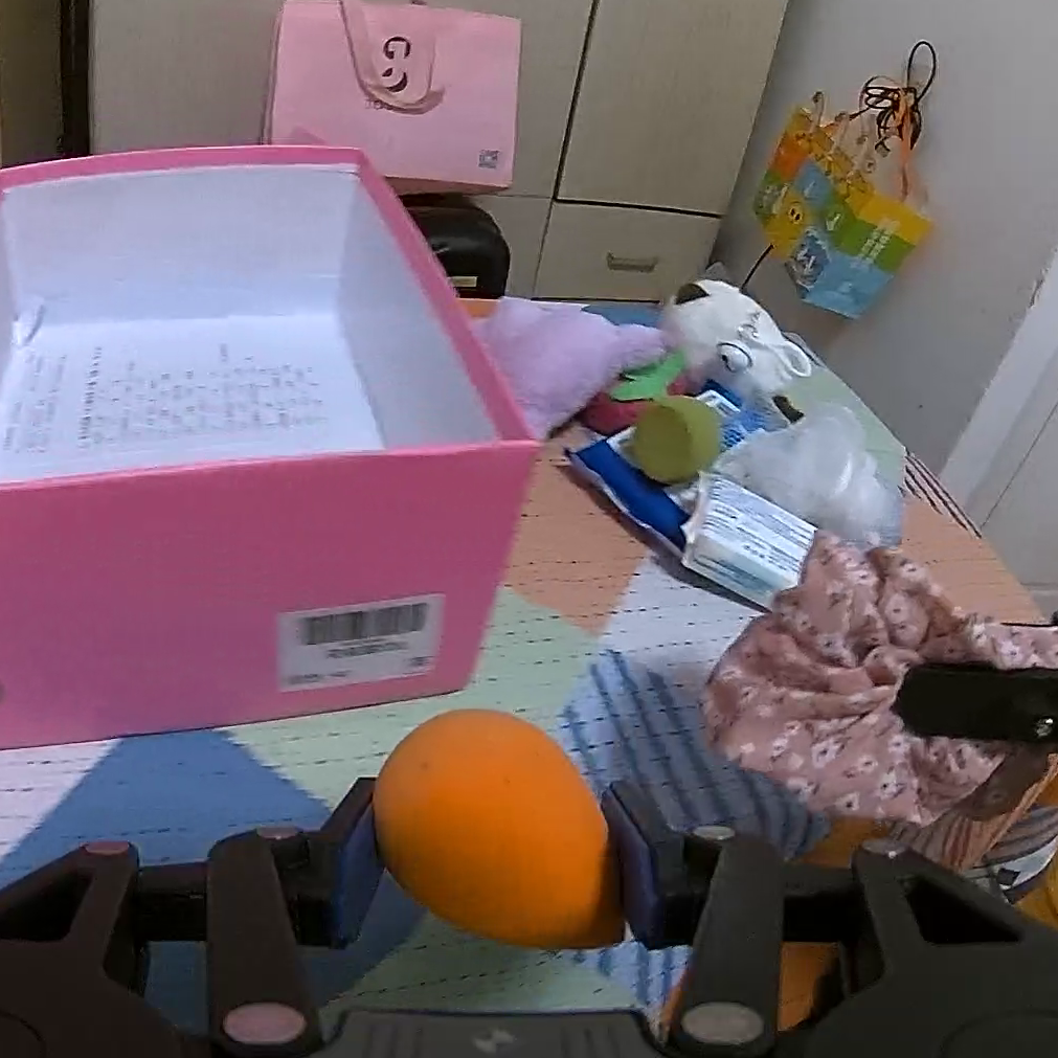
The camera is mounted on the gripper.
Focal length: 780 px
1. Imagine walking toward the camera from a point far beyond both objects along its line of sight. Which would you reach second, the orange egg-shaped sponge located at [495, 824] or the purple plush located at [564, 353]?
The orange egg-shaped sponge.
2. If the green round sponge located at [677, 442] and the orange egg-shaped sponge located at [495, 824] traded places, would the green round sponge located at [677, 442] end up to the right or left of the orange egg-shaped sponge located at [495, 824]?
Left.
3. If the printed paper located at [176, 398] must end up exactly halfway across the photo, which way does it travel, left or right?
Right.
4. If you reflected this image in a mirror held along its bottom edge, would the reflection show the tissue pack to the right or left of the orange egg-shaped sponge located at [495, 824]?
Right.
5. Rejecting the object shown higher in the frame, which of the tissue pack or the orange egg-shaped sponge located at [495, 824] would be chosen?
The orange egg-shaped sponge.
